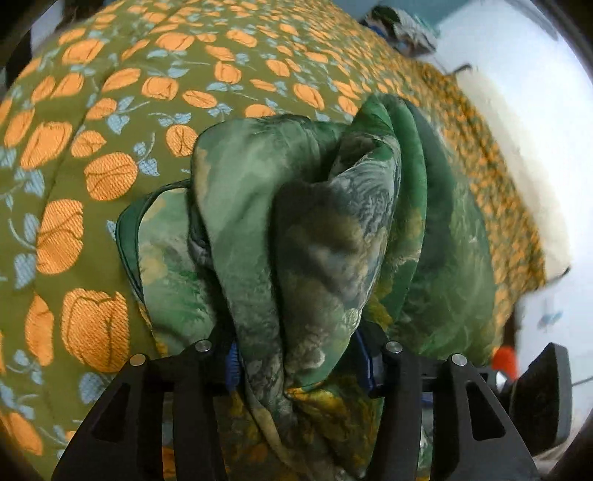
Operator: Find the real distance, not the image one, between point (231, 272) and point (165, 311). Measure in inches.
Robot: About 1.6 inches, straight-line.
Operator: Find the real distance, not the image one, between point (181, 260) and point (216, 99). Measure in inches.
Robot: About 5.7 inches, straight-line.
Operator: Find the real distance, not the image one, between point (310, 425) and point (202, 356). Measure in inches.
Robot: About 2.5 inches, straight-line.
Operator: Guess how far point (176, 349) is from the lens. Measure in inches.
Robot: I'd say 3.5 inches.
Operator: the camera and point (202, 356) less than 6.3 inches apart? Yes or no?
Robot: Yes
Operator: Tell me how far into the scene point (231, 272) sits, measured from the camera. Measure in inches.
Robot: Roughly 3.3 inches.
